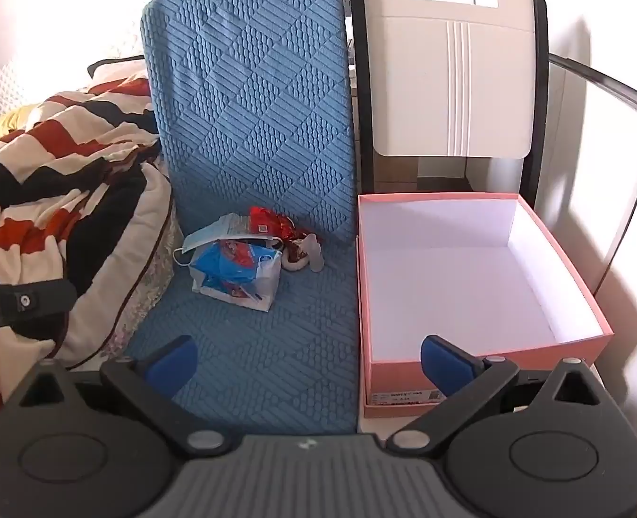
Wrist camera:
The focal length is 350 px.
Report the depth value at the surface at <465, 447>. 5.2 cm
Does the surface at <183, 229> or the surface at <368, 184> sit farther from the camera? the surface at <183, 229>
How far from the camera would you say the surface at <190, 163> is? 60.8 cm
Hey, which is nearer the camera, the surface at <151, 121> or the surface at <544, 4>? the surface at <544, 4>
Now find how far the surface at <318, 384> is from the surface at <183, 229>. 43.0 cm
